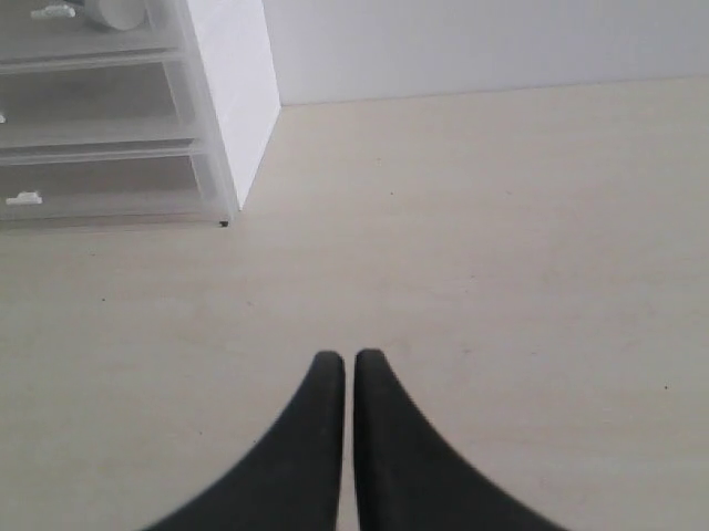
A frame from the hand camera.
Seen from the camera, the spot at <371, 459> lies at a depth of 0.076 metres.
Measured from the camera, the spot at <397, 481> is 0.069 metres away.
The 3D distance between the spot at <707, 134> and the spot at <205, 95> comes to 0.470 metres.
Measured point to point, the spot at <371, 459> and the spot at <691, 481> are 0.257 metres apart.
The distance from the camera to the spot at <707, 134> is 0.534 metres.
